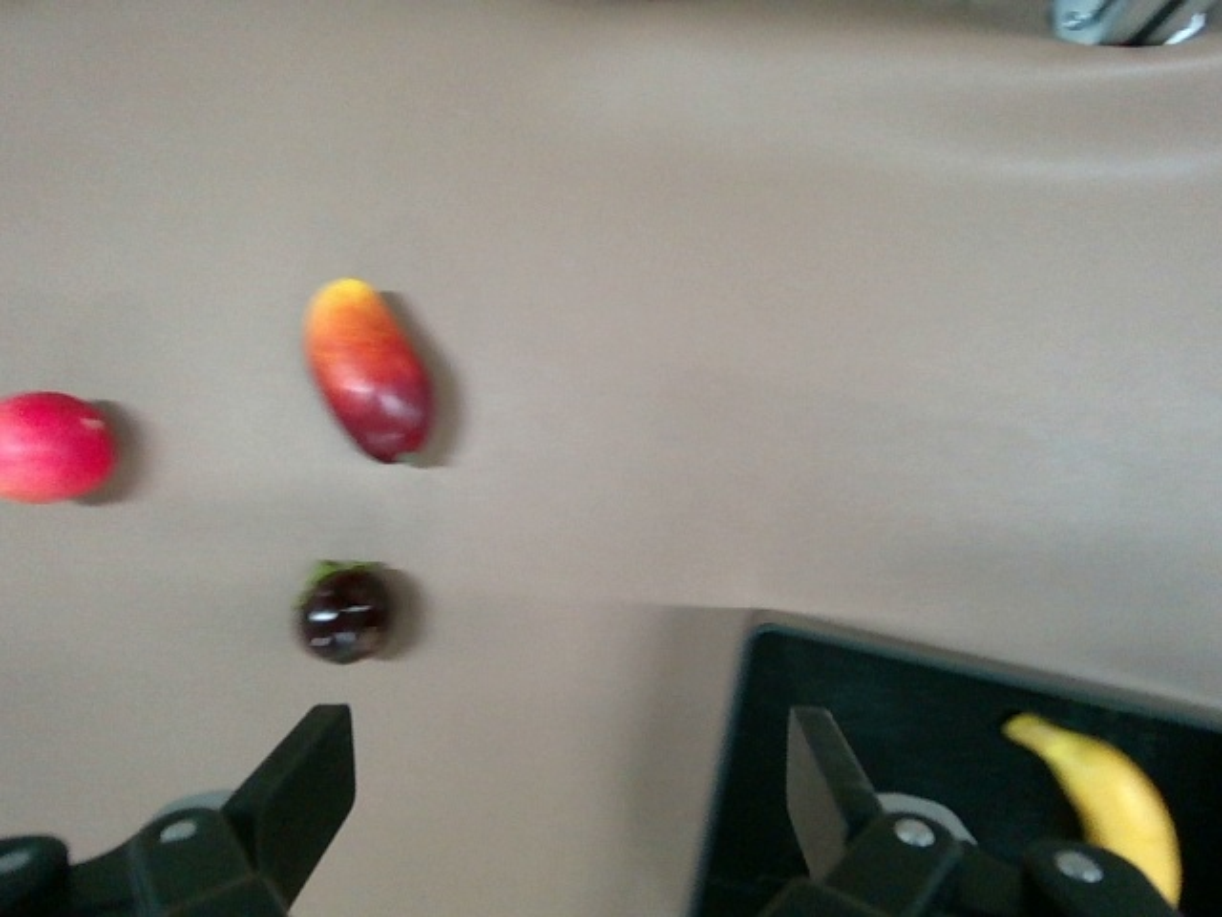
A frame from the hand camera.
Prompt: Relative to the dark fruit @ 346,610, is steering to the left a move away from or toward it? Return JSON.
Response: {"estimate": "toward"}

Prompt: If the dark fruit @ 346,610 were moved slightly leftward in the frame, would it get farther from the banana @ 1121,810 in the image? Return JSON.
Response: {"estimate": "yes"}

Prompt: From the camera's view, does putting your hand on the right side of the red-and-yellow fruit @ 371,377 and pushing move the red-and-yellow fruit @ 371,377 toward the banana @ 1121,810? Return JSON.
Response: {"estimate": "no"}

Prompt: With image rows numbered from the top starting at zero, is the row number of the red-and-yellow fruit @ 371,377 smaller than that of the dark fruit @ 346,610? Return JSON.
Response: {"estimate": "yes"}

